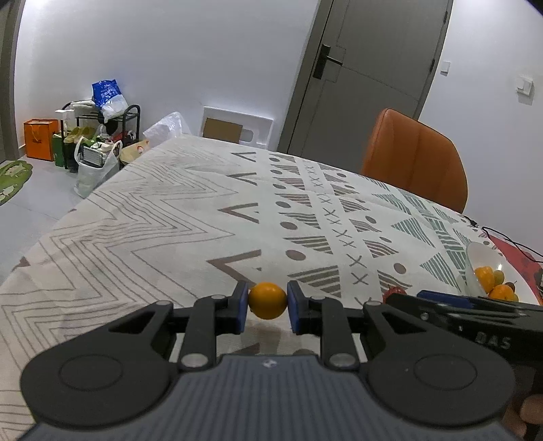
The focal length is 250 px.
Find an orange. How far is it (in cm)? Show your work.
Location: (266, 297)
Opposite edges: (253, 287), (281, 314)
Size in the image = √((281 - 253)² + (314 - 287)²) = 39 px
True size ≈ 2.1 cm
Distance = focal length · true size / size in the image = 250 · 2.1 / 39 = 13.5 cm
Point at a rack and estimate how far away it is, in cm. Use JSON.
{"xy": [129, 115], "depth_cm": 138.6}
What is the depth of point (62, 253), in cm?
15.5
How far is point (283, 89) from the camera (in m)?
1.401
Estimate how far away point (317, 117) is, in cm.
149.6
